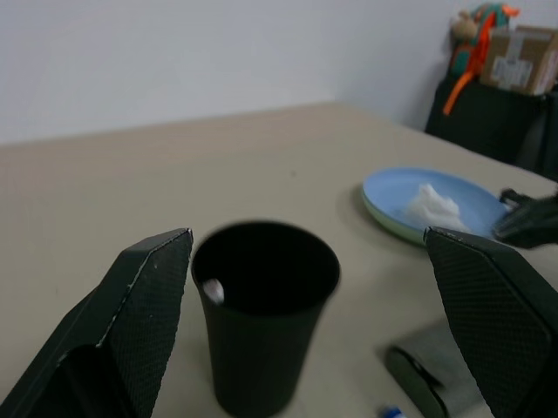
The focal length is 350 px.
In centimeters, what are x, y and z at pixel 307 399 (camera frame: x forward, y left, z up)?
(24.3, -2.1, -13.5)

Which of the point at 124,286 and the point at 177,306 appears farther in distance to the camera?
the point at 177,306

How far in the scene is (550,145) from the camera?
0.978 metres

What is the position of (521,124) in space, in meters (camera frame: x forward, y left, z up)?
(1.001, -0.721, 0.255)

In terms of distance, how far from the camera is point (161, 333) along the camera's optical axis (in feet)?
0.259

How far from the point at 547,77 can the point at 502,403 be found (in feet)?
3.901

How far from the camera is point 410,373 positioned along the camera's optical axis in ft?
0.806

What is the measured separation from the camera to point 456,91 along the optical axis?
1091 mm

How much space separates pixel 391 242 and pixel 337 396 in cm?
21.6

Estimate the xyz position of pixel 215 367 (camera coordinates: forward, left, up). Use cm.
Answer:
(21.7, 4.0, -10.0)

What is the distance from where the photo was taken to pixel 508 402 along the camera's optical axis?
2.67 inches

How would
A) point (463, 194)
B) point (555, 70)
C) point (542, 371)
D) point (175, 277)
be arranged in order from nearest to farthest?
point (542, 371) → point (175, 277) → point (463, 194) → point (555, 70)

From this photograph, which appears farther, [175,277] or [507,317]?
[175,277]

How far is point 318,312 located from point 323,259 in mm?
37

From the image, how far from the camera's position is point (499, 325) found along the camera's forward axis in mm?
69

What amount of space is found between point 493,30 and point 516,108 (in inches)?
9.52

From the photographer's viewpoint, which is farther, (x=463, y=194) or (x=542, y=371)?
(x=463, y=194)

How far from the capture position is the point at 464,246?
83 mm

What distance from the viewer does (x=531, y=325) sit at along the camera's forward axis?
6.1cm

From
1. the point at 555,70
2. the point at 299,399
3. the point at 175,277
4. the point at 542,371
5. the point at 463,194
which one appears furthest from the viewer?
the point at 555,70

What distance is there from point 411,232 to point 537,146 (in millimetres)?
899

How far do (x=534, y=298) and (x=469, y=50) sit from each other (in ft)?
4.073

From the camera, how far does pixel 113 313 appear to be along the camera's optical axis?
0.061 m
